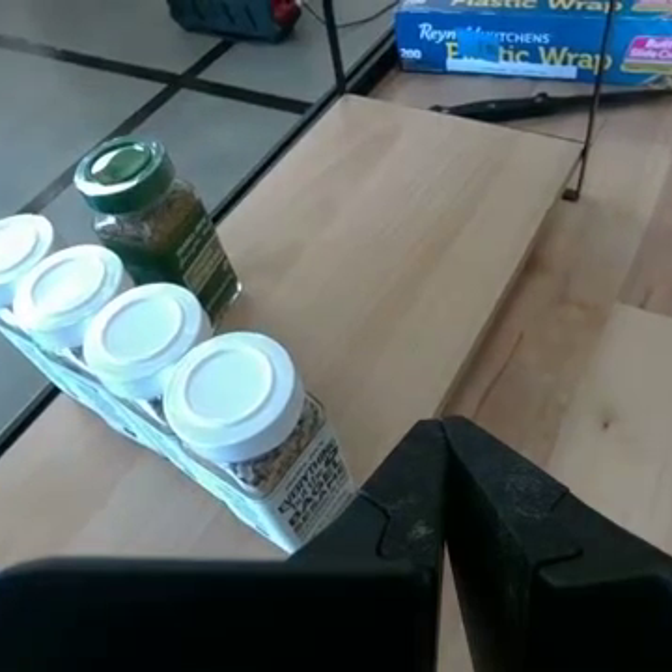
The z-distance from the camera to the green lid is 27.6cm.
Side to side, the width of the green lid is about 4.0cm.
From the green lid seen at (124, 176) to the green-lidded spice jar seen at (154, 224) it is 2.6cm.
